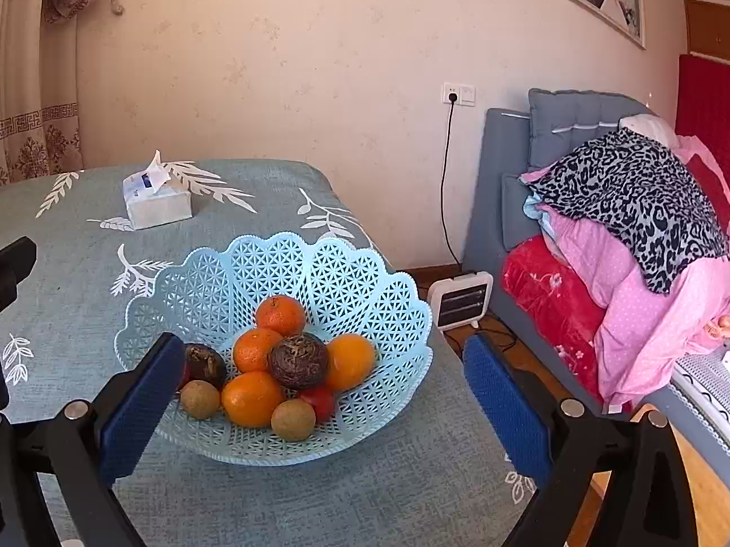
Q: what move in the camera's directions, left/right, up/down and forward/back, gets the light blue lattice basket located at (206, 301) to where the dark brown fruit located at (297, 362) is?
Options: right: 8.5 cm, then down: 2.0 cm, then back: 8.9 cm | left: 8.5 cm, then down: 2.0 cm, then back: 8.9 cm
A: right: 8.5 cm, then down: 2.0 cm, then back: 8.9 cm
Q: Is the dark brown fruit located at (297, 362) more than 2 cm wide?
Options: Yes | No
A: Yes
